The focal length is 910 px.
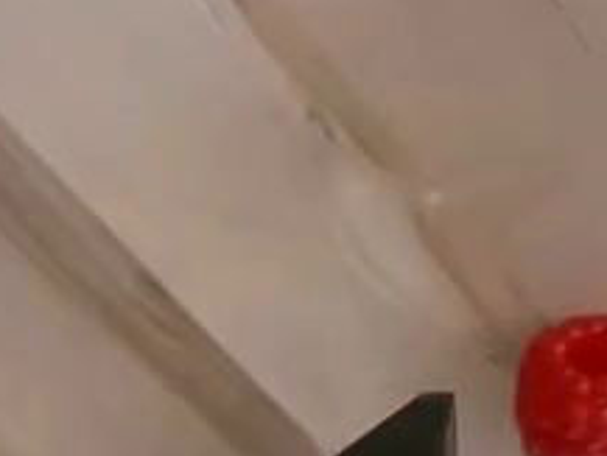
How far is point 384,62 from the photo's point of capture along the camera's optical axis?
0.123m

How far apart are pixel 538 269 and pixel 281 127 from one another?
0.041m

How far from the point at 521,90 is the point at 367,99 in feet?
0.069

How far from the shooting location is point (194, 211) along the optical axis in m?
0.141

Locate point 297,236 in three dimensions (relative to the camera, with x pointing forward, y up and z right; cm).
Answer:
(13.7, -0.1, 0.0)

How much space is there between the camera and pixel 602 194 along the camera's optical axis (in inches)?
4.70

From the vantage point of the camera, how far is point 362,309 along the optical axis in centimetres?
13.8

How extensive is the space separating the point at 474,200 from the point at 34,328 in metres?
0.075

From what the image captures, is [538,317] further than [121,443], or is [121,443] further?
[121,443]

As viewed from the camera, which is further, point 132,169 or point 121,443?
point 121,443

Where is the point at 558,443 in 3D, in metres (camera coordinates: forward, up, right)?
(0.113, -0.028, 0.033)

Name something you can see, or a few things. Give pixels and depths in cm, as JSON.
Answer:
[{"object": "red raspberry", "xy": [602, 409], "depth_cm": 11.0}]

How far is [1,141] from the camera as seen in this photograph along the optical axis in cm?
14.6

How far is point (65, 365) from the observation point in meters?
0.159

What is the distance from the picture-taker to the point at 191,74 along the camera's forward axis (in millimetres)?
133

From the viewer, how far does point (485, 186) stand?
0.409ft

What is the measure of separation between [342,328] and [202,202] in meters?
0.027
